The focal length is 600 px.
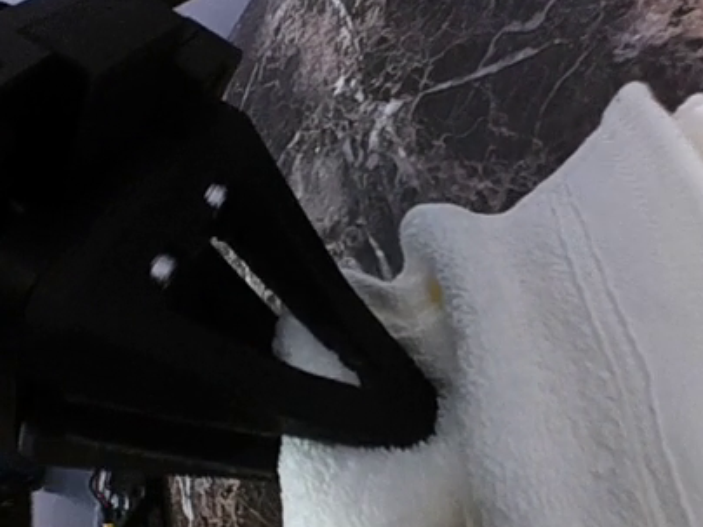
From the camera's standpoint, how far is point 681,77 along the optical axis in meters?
0.109

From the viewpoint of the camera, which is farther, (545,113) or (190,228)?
(545,113)

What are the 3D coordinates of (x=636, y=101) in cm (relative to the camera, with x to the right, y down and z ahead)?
(5.9, -3.6, 11.4)

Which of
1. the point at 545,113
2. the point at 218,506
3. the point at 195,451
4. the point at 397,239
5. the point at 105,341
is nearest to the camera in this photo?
the point at 105,341

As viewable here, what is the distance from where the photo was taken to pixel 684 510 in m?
0.077

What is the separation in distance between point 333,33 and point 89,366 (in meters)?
0.207

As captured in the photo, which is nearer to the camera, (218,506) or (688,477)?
(688,477)

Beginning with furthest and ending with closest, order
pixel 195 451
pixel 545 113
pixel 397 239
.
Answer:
1. pixel 397 239
2. pixel 545 113
3. pixel 195 451

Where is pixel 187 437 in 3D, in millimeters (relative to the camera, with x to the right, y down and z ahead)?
(-34, 35, 114)

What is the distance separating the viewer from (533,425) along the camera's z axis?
10.3cm

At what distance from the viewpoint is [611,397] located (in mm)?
95

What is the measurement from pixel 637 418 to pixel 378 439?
0.154 ft

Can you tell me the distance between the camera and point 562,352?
10.6 centimetres

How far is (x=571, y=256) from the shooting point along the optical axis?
0.370 feet

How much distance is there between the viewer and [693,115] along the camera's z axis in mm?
101

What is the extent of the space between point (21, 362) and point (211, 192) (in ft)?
0.140

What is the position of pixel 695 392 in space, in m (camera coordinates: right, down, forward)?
(0.054, 0.020, 0.082)

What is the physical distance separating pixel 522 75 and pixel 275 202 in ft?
0.256

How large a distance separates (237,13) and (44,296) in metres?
0.402

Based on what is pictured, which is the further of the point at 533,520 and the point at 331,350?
the point at 331,350

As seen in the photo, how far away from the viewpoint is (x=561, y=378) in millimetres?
104

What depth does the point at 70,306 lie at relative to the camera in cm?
7.2
